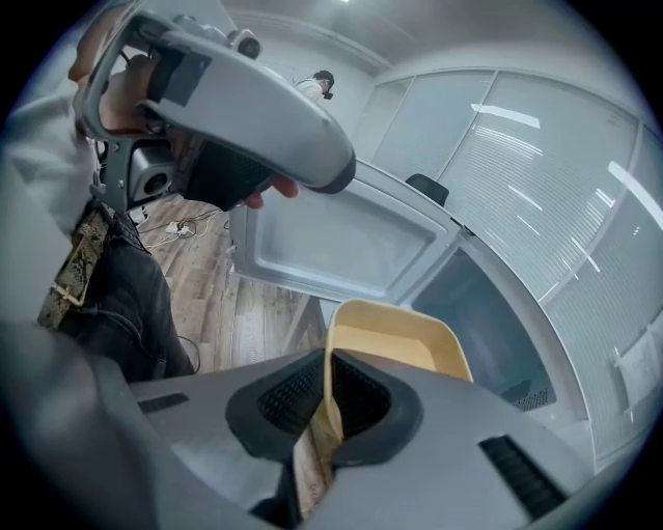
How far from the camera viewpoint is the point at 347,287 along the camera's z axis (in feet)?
0.97

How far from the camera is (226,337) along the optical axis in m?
0.76

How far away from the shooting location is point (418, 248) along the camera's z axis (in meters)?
0.25

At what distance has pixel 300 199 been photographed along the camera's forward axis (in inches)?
7.61

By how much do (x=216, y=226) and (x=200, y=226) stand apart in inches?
6.19

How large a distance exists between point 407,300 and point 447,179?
1.18 metres

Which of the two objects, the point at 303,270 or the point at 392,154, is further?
the point at 392,154

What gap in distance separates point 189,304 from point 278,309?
1.957 feet

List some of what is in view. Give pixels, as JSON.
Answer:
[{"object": "container", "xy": [399, 340]}]

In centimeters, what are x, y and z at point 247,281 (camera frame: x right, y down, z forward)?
(-62.6, 12.2, 108.1)

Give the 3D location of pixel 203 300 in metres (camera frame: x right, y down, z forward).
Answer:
(-0.830, 0.226, 0.841)

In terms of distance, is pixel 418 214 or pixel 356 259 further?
pixel 356 259

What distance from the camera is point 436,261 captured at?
25.3 centimetres

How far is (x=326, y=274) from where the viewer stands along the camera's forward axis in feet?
0.92

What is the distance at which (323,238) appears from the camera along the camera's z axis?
0.767 feet

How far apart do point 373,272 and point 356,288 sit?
4.8 cm

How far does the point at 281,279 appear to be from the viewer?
27.3cm

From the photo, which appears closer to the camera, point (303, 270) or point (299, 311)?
point (303, 270)
